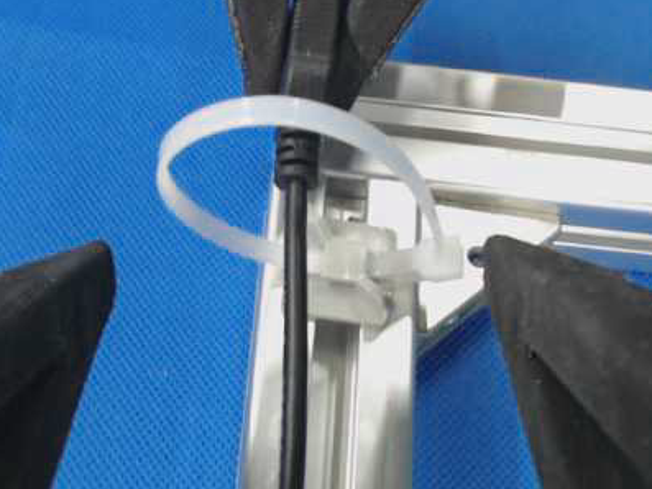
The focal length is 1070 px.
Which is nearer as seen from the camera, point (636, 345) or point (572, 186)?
point (636, 345)

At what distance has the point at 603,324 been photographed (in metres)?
0.11

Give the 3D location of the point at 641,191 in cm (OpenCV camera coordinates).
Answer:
(6.1, -1.0, 20.7)

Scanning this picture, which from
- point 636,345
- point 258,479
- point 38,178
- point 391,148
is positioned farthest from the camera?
point 38,178

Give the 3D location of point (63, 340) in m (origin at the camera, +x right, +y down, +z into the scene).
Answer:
(-0.033, 0.012, 0.134)

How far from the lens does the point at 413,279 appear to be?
18.8cm

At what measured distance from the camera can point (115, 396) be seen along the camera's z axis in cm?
20.9

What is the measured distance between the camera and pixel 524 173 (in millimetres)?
206

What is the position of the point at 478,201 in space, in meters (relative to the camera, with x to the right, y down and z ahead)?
(0.029, -0.008, 0.205)

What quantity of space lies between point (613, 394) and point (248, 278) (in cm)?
13.0

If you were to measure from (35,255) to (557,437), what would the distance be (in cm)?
12.8

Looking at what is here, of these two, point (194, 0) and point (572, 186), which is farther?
point (194, 0)

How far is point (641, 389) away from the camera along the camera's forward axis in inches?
3.64

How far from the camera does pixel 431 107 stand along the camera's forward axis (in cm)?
21.0

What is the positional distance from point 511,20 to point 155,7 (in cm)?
8.5

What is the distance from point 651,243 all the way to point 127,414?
11.0 centimetres

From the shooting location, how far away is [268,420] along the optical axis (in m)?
0.18

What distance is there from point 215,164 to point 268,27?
0.08 m

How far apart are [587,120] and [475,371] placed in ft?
0.18

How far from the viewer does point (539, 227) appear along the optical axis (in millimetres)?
206

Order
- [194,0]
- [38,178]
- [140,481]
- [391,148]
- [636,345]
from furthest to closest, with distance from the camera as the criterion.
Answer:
[194,0] → [38,178] → [140,481] → [391,148] → [636,345]

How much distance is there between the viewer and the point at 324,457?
0.613ft
